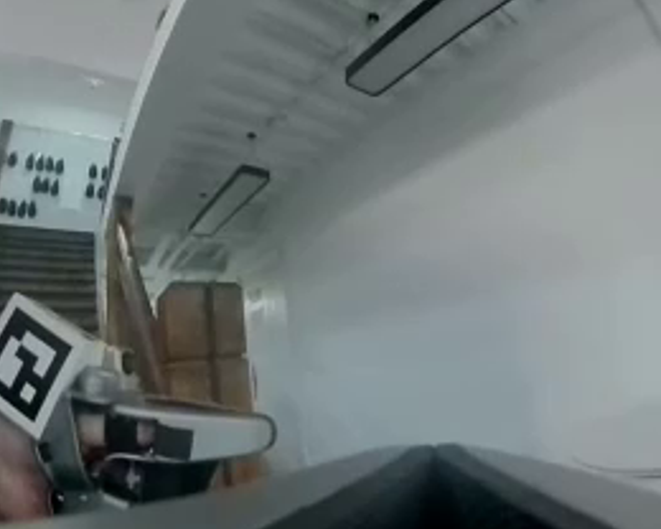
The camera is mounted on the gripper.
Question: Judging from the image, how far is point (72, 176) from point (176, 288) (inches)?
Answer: 207.5 in

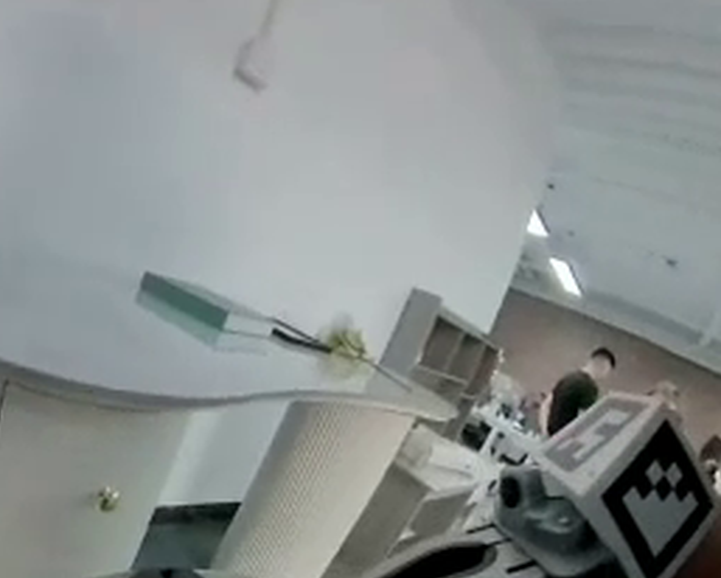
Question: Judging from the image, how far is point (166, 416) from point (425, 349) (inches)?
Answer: 67.3 in

